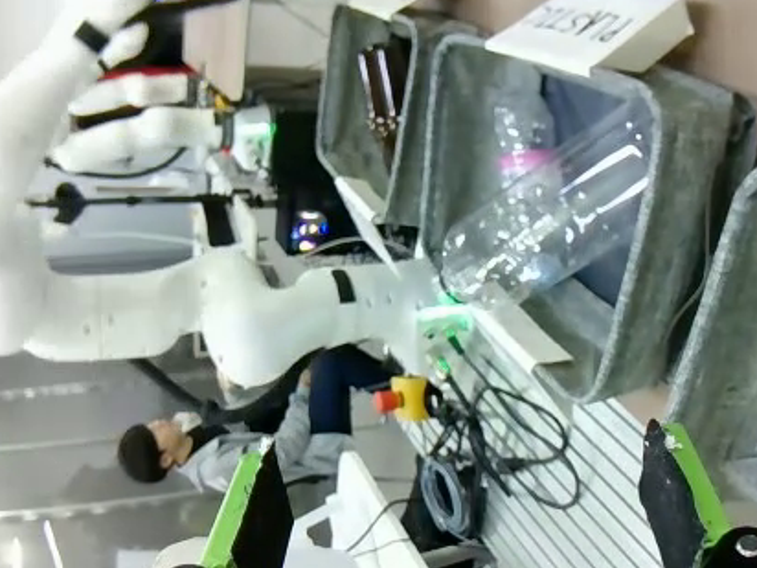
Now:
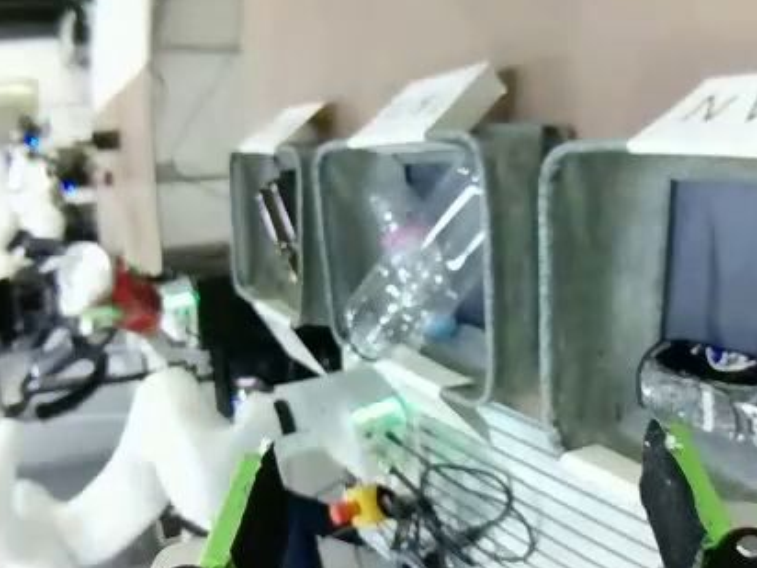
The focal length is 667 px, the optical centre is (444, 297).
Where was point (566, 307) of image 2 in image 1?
[716, 341]
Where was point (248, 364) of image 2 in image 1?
[314, 199]
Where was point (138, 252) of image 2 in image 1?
[219, 69]
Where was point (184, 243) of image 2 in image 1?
[270, 65]
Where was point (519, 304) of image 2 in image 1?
[654, 303]
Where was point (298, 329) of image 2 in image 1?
[380, 225]
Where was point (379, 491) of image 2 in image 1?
[428, 389]
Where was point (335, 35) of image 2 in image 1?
out of view
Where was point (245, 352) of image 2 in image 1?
[315, 188]
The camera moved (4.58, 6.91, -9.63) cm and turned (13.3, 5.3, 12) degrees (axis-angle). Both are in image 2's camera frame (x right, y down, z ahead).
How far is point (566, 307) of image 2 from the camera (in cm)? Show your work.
Match in image 1: (716, 341)
Lens distortion: too large to triangulate
Depth by eye: about 44.3 cm
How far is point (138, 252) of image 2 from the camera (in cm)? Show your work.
Match in image 1: (219, 69)
Lens distortion: too large to triangulate
Depth by eye: about 183.5 cm
